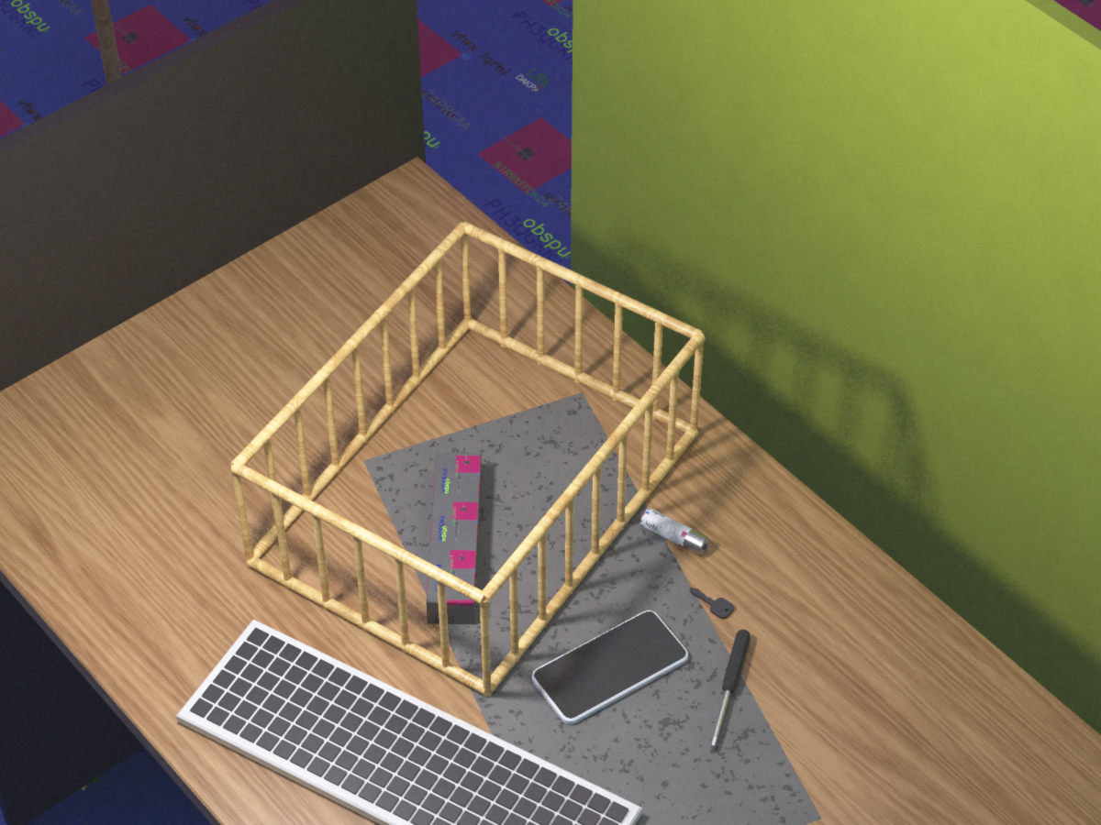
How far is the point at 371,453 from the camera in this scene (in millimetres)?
2484

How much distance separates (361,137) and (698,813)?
914 millimetres

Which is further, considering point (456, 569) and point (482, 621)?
point (456, 569)

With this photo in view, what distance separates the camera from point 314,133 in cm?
263.1

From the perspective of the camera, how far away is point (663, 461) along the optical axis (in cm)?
246.0

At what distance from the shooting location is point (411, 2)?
8.559 feet

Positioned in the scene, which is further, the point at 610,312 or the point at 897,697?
the point at 610,312

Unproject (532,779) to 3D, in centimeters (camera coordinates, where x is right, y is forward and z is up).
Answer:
(-1.7, 220.7, -34.2)

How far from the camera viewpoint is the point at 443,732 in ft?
7.34

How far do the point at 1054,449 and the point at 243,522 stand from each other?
0.87 metres

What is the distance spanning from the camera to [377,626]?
2.32 meters

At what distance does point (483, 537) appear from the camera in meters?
2.41

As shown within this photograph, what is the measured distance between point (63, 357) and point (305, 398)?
0.38 meters

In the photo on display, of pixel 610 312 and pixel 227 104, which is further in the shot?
pixel 610 312

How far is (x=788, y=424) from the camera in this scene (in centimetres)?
293.9

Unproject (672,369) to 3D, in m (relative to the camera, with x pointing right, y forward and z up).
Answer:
(0.121, 2.345, 0.042)

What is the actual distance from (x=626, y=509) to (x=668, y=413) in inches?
5.39
